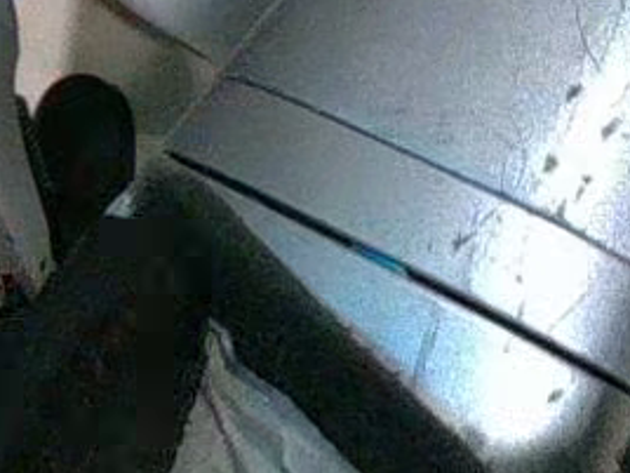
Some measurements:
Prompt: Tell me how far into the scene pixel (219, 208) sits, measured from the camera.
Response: Approx. 10.8cm

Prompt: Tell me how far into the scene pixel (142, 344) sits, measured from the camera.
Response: Approx. 8.5cm

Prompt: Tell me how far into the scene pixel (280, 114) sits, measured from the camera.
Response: Approx. 11.3cm

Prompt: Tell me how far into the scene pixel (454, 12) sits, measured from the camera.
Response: Approx. 11.5cm

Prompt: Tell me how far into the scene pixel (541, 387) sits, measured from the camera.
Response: Approx. 9.9cm

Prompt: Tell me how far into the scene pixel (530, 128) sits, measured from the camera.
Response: Approx. 10.7cm

